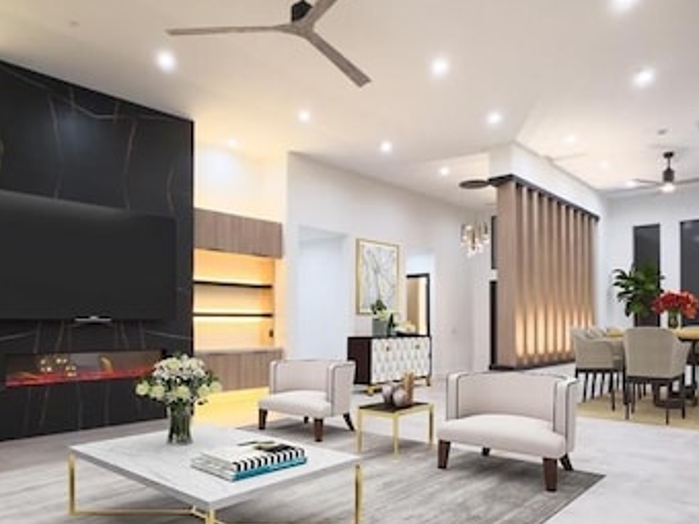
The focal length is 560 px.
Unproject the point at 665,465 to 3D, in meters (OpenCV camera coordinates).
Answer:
(2.44, 1.59, 4.32)

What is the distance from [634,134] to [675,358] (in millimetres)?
3007

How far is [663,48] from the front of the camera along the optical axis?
5.31 metres

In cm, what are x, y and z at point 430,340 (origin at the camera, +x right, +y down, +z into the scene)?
(150, 150, 1047)

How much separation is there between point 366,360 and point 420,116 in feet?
12.4

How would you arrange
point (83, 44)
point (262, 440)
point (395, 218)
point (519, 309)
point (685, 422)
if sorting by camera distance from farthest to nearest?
1. point (395, 218)
2. point (519, 309)
3. point (685, 422)
4. point (83, 44)
5. point (262, 440)

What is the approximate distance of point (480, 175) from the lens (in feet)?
32.3

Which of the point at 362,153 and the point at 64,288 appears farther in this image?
the point at 362,153

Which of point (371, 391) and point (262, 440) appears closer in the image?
point (262, 440)

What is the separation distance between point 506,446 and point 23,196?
4.97 meters

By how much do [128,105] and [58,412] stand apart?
3465 mm

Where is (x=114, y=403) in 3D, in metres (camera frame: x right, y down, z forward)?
(-2.59, 1.57, 5.94)

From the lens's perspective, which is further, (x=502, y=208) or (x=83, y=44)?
(x=502, y=208)

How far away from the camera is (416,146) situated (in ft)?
26.7

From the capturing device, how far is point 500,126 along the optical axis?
289 inches

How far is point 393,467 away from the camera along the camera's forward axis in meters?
4.14

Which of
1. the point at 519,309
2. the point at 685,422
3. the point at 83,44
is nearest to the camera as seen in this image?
the point at 83,44

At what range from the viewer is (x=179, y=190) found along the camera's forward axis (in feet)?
22.6

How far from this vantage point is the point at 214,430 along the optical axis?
355 cm

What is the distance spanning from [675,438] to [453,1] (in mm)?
4378

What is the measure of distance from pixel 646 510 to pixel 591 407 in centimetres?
403

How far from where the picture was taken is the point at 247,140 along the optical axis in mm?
7936

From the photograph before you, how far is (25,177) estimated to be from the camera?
18.2 feet
